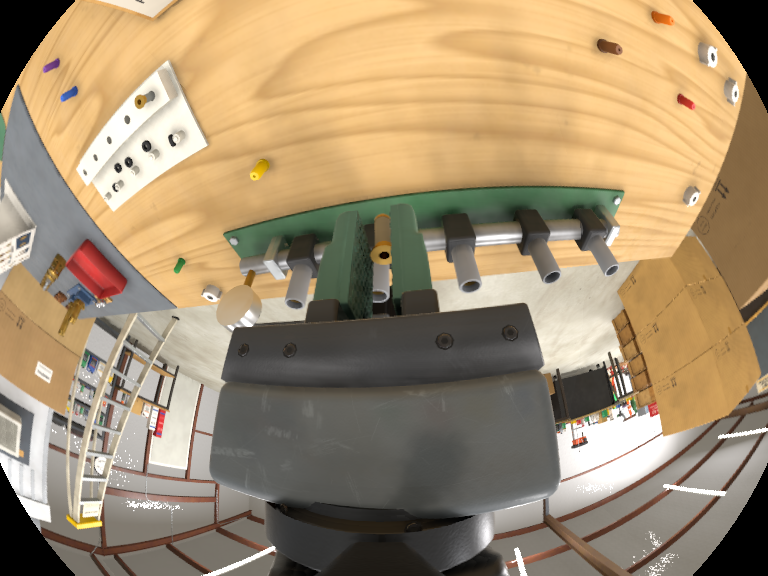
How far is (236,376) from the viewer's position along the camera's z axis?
0.07m

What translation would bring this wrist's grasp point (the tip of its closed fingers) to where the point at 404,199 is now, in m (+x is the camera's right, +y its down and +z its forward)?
(0.023, -0.066, 0.126)

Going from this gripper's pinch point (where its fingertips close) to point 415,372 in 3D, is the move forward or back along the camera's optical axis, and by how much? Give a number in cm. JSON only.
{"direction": "back", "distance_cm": 6.9}

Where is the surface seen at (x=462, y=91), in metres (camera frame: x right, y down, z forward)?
(0.067, -0.167, 0.164)

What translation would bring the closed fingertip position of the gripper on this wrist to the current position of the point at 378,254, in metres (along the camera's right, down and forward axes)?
(-0.001, 0.009, 0.005)

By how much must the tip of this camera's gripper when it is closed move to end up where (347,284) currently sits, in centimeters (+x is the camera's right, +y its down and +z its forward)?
(-1.1, 2.5, -4.0)

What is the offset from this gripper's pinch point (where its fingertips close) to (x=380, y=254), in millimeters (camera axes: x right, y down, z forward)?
(0, 8, 9)

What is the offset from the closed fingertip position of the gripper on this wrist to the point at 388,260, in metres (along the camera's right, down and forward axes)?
(0.004, 0.012, 0.009)

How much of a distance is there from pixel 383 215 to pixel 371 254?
0.097ft

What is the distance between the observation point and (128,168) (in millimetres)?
179

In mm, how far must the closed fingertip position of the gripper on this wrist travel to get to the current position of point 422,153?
140

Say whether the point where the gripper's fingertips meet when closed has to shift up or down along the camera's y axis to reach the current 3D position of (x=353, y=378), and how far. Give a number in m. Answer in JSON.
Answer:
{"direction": "down", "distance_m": 0.049}

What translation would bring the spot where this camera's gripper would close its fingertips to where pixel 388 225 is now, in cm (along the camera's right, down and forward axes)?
(0.4, -0.9, 1.5)

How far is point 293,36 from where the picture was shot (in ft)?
0.40

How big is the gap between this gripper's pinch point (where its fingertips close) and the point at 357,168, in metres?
0.14

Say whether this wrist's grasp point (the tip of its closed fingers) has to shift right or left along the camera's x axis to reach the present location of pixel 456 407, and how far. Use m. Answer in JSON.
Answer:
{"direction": "right", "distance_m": 0.018}

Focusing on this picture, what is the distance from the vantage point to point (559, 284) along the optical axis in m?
1.77

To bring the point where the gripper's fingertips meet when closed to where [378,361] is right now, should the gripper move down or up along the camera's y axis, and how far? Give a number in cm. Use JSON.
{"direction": "down", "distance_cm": 4.5}
